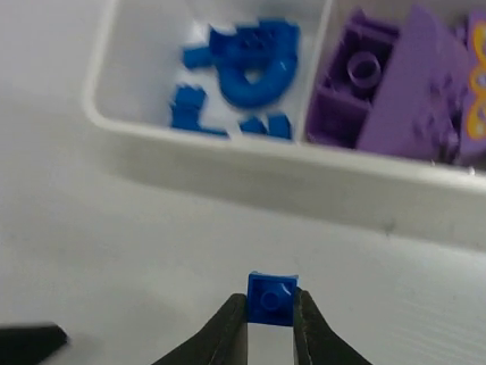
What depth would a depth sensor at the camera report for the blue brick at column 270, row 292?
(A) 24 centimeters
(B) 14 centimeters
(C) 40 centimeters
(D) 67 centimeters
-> (B)
